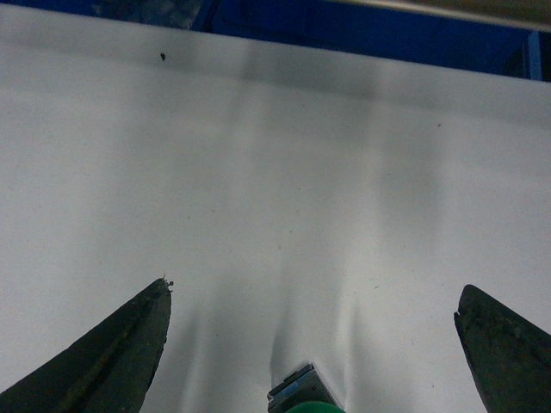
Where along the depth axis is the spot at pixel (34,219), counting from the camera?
roughly 217mm
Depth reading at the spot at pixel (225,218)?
roughly 216mm
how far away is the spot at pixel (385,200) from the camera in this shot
roughly 220mm
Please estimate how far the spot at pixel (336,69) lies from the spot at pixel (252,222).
roughly 128mm
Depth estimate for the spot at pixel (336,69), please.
roughly 247mm
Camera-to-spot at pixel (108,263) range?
roughly 209mm
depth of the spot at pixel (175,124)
roughly 234mm
